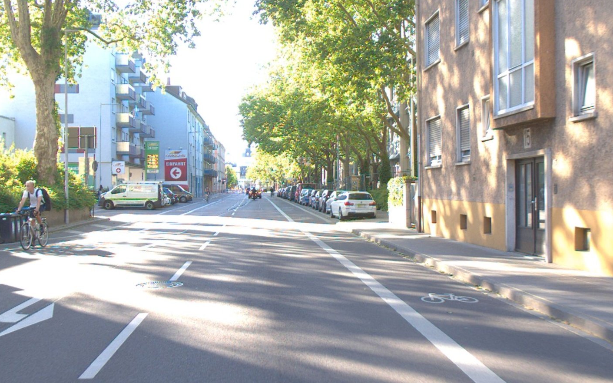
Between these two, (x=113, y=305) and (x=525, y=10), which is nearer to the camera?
(x=113, y=305)

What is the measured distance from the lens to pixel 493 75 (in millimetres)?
15335

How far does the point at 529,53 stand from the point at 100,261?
1005 cm

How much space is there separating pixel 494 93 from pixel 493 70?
0.49 metres

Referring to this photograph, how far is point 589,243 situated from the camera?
1185 cm

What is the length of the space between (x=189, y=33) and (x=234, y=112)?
3094cm

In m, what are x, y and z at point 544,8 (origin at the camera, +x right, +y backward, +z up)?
(4.34, -12.86, 3.20)

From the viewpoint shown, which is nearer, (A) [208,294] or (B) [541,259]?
(A) [208,294]

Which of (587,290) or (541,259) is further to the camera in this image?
(541,259)

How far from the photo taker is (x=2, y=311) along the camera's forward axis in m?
8.52

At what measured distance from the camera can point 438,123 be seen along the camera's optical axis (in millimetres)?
21519

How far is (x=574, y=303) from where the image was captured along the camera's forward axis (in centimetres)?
838

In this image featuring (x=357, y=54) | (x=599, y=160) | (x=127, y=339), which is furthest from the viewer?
(x=357, y=54)

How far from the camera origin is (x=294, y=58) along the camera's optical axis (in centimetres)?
4804

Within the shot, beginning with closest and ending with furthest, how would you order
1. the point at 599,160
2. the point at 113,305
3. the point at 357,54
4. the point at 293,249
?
the point at 113,305, the point at 599,160, the point at 293,249, the point at 357,54

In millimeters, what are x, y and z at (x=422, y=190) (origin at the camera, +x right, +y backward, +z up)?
(3784, -23045, 34)

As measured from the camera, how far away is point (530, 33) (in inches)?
536

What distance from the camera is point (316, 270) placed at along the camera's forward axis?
12776 mm

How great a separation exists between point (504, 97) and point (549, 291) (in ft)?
22.5

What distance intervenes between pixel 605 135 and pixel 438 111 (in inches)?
394

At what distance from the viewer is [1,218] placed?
2458 centimetres

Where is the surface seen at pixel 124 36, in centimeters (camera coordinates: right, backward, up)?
(-1152, -4408, 932)

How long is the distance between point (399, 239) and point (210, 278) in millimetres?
8407
